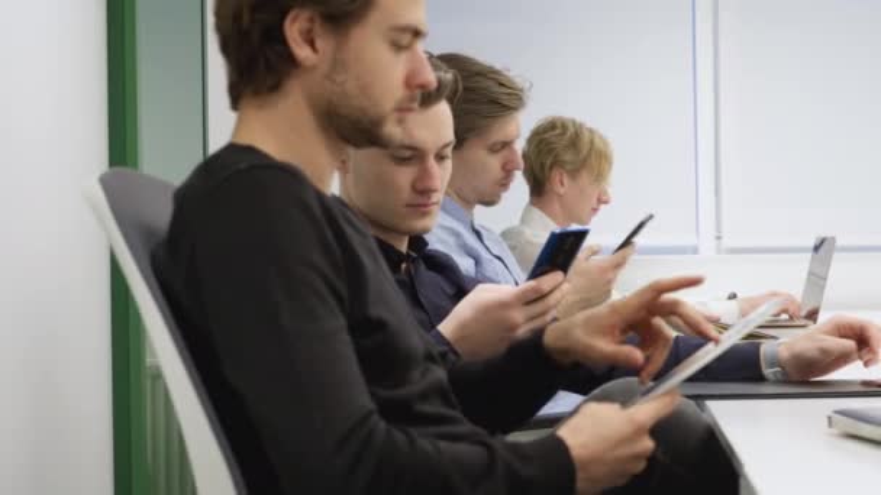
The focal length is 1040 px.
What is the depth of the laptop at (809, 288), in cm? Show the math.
Edge pixels: (834, 236), (777, 328)
Physical span ≈ 27.5 cm
Span in pixels = √((834 − 777)² + (328 − 236)²) = 108 px
Distance from the camera = focal length × physical span / span in pixels = 1040 × 27.5 / 108 = 264.8 cm
